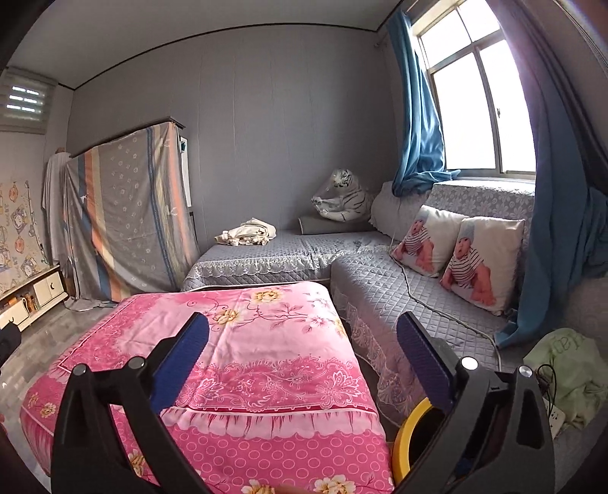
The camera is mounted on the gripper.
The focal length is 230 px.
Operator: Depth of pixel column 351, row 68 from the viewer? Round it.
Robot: ~2.1 meters
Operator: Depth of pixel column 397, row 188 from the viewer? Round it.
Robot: ~1.7 meters
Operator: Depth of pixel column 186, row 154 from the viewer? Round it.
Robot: ~2.0 meters
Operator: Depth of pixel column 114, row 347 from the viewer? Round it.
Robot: ~0.4 meters
